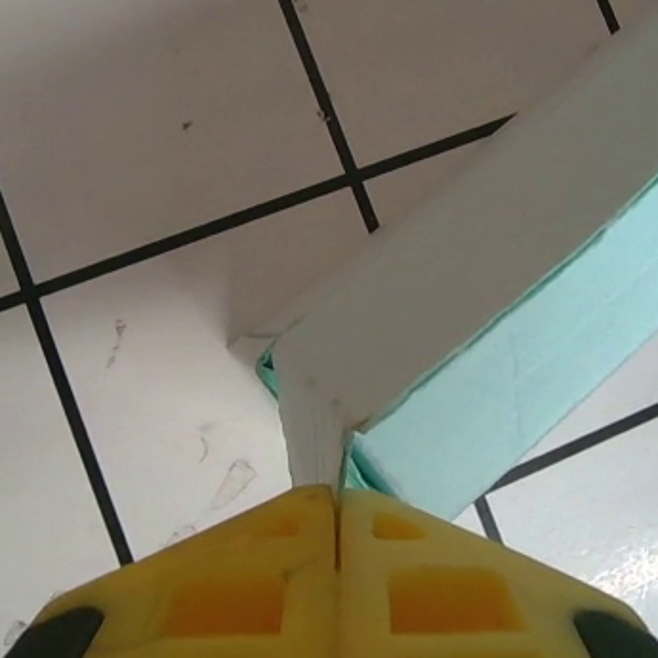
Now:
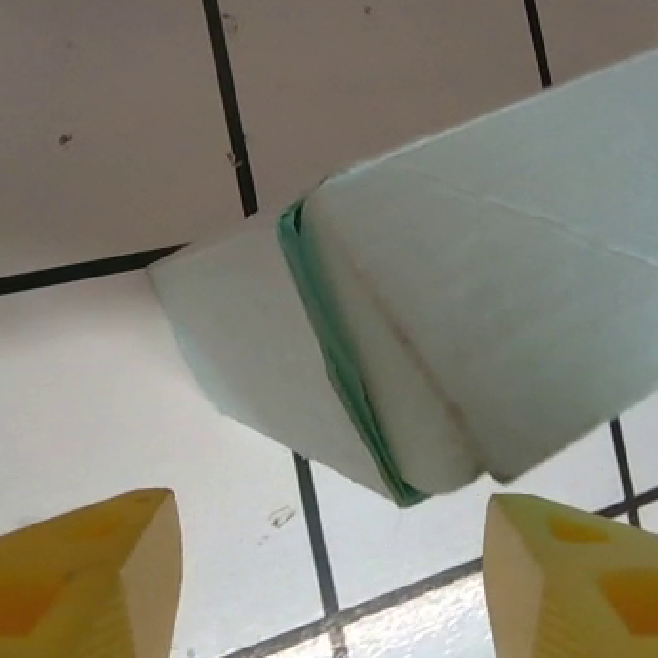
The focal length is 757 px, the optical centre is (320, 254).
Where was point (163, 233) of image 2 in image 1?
[276, 186]
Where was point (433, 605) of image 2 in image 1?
[569, 472]
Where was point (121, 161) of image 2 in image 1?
[232, 134]
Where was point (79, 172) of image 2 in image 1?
[202, 150]
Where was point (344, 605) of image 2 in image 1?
hidden
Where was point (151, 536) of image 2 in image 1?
on the gripper
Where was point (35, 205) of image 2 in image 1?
[173, 181]
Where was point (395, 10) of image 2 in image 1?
out of view
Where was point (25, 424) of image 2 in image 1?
[195, 352]
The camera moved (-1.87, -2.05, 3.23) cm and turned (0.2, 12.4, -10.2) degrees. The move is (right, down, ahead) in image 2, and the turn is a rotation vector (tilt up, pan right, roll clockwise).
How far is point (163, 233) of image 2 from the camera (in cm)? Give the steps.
In image 1: (276, 186)
Lens distortion: small
Corrected for the turn = (276, 186) rotated by (-0.2, -12.4, 10.2) degrees = (121, 164)
Shift in y = 164 - 233 = -69 px
Pixels from centre = 164 - 254 = -90 px
Depth = (focal length * move down - pixels from centre * move ahead) / shift = (757 * (-2.05) - (-90) * 3.23) / (-69) = (-1551.85 - (-290.7)) / (-69) = -1261.15 / (-69) = 18.3 cm
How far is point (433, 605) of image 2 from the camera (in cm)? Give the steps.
In image 1: (569, 472)
Lens distortion: small
Corrected for the turn = (569, 472) rotated by (-0.2, -12.4, 10.2) degrees = (358, 491)
Shift in y = 491 - 605 = -114 px
Pixels from centre = 491 - 254 = 237 px
Depth = (focal length * move down - pixels from centre * move ahead) / shift = (757 * (-2.05) - 237 * 3.23) / (-114) = (-1551.85 - 765.51) / (-114) = -2317.36 / (-114) = 20.3 cm
